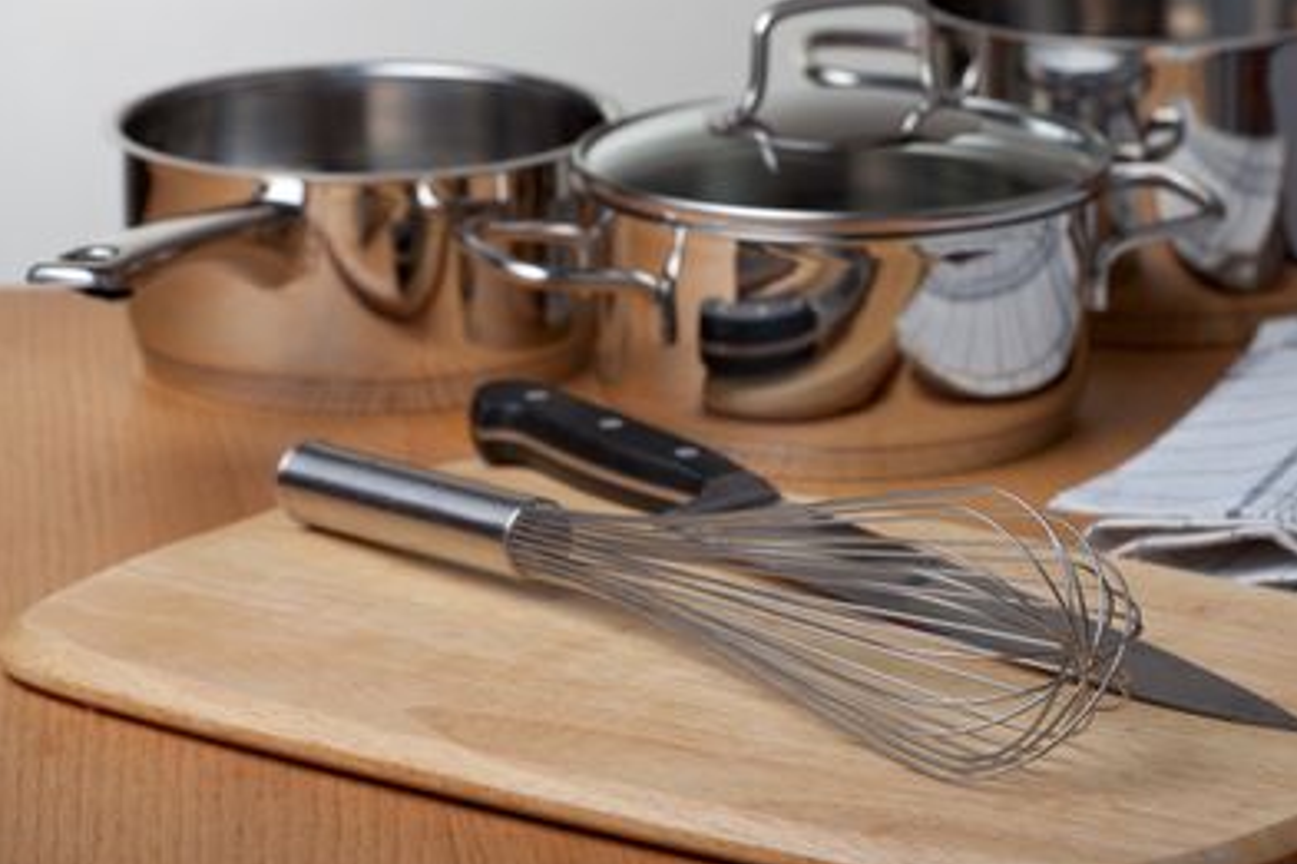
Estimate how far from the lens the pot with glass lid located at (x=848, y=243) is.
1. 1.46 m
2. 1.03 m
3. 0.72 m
1
